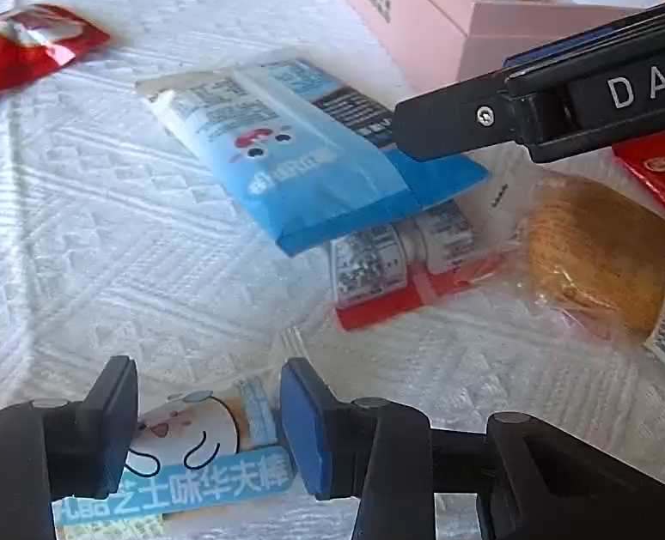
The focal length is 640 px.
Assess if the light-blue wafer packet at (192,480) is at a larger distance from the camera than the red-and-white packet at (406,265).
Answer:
No
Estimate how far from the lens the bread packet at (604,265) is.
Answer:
About 21.4 cm
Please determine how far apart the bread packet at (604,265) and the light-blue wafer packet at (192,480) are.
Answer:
About 15.4 cm
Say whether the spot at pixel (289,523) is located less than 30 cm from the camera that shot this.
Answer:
Yes
